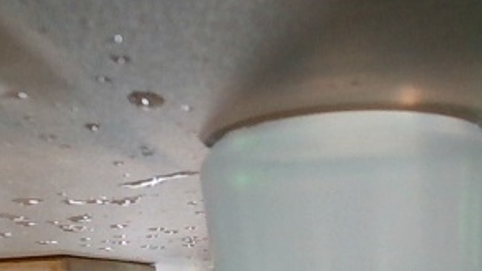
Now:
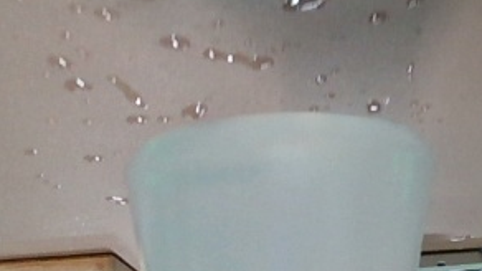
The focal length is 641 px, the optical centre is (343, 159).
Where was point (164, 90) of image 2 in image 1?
[40, 213]
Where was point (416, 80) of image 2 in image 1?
hidden
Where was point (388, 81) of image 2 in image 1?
hidden
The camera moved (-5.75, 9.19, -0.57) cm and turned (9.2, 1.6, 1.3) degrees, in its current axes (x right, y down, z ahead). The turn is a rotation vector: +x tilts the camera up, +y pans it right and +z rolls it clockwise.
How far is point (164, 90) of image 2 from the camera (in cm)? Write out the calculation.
Match in image 1: (40, 213)
Lens distortion: small
Corrected for the turn = (40, 213) rotated by (-9.2, -1.6, -1.3) degrees = (11, 328)
Parallax in y = 328 − 90 = 238 px
Pixels from centre = 328 − 159 = 169 px
Depth = (focal length × move down − pixels from centre × move ahead) ÷ parallax = (641 × 9.19 − 169 × (-0.57)) ÷ 238 = (5890.79 − (-96.33)) ÷ 238 = 5987.12 ÷ 238 = 25.2 cm
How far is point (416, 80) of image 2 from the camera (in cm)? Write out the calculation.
Match in image 1: hidden, so can't triangulate
Estimated depth ≈ 26.5 cm
